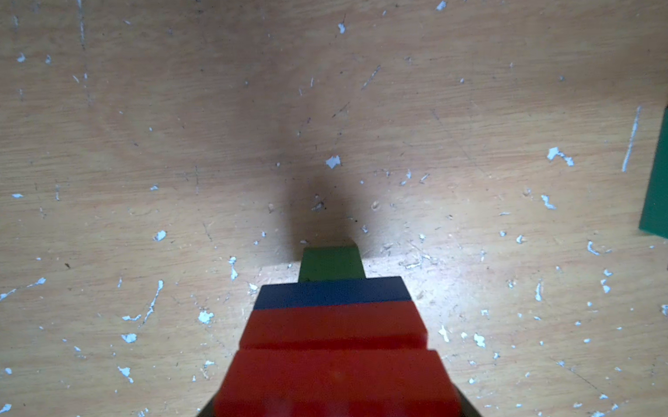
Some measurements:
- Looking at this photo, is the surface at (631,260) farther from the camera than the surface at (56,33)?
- Yes.
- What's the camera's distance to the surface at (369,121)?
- 150 millimeters.
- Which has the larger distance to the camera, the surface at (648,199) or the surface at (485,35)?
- The surface at (648,199).
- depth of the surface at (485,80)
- 147 millimeters.
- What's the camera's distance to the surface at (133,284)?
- 165 millimeters.
